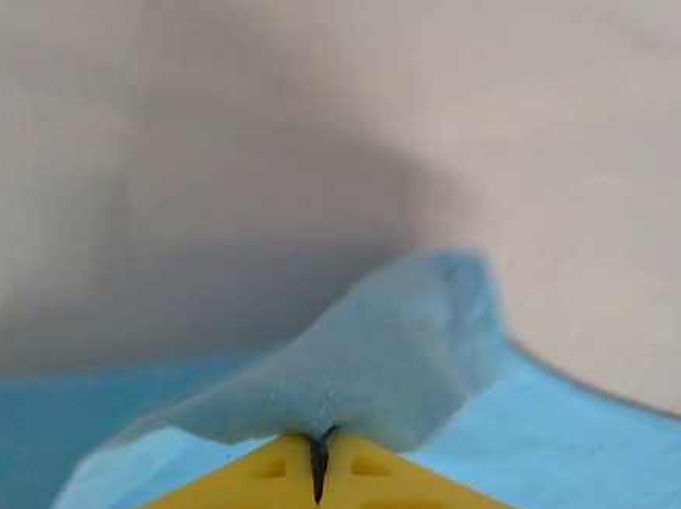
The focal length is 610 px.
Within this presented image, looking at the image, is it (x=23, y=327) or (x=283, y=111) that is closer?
(x=23, y=327)

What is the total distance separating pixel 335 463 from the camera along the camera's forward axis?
3.18 inches

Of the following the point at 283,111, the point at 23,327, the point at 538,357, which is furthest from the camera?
the point at 538,357

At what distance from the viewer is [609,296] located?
0.31m

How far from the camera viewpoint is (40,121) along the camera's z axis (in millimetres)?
202

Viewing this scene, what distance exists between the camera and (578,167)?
0.29 meters

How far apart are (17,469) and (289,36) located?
184 millimetres

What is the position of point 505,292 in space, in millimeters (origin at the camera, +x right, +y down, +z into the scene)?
(76, 17, 283)

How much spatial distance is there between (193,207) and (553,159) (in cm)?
16.9

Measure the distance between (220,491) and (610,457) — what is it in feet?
0.98

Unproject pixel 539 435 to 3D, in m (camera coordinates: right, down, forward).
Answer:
(0.096, 0.087, 0.298)

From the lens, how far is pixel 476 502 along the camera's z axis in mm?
71

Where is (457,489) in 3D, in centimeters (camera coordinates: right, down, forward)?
(1.4, 2.8, 7.4)

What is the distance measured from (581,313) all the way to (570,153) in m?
0.08

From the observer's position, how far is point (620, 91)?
0.987 ft

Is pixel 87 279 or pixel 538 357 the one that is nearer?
pixel 87 279

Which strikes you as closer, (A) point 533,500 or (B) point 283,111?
(B) point 283,111

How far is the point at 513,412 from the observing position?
29.1cm

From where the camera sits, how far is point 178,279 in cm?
22.5

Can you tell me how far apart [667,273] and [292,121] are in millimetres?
217

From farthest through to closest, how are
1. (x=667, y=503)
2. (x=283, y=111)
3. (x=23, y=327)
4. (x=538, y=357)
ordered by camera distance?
(x=667, y=503) > (x=538, y=357) > (x=283, y=111) > (x=23, y=327)

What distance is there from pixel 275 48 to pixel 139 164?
0.226ft

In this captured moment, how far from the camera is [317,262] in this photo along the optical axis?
9.70 inches
